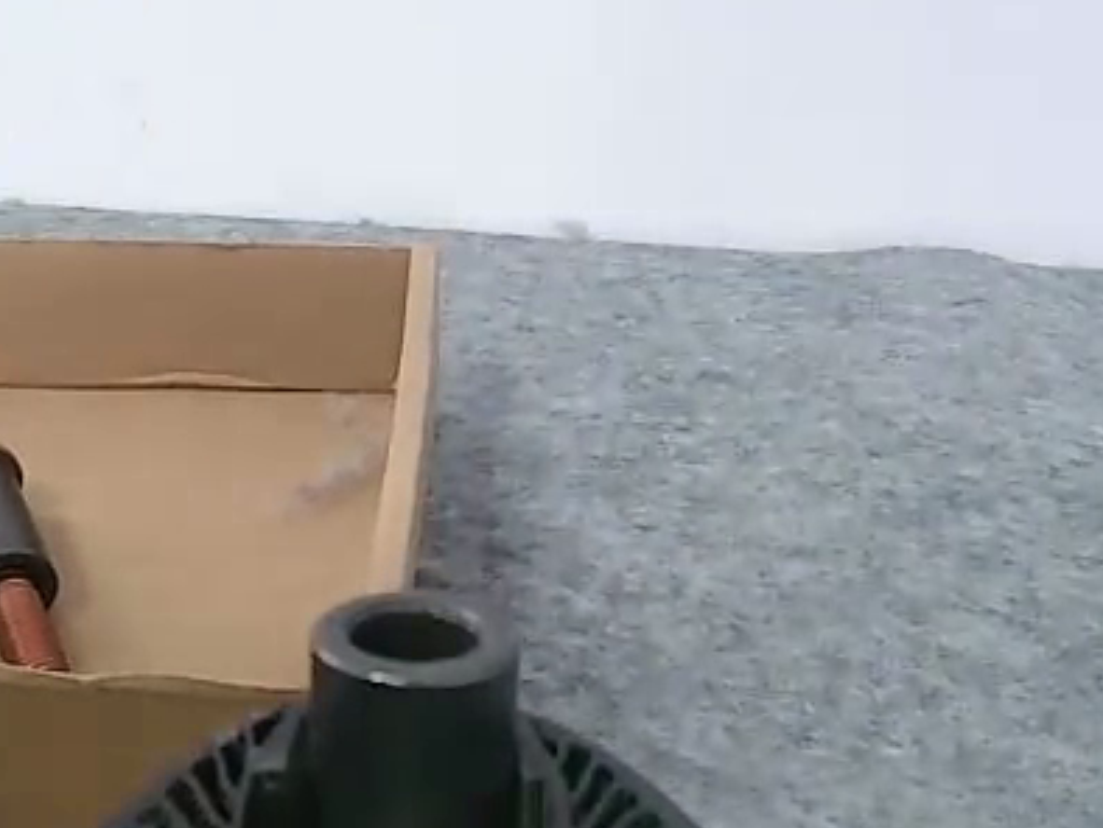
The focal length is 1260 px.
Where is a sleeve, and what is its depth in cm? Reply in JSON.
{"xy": [410, 787], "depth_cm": 11.1}
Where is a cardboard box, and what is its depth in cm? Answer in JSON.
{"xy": [118, 314], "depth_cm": 30.6}
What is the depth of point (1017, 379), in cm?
33.7
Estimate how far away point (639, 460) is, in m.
0.297
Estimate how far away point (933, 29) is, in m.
0.382
